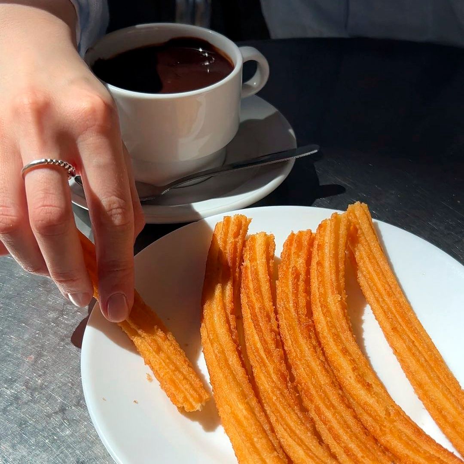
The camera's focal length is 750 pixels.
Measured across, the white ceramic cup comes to 3 inches.
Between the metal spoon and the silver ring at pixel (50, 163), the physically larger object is the metal spoon.
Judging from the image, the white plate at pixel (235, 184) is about 5 inches long.
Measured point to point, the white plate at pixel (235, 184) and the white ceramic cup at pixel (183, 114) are 2 inches apart.
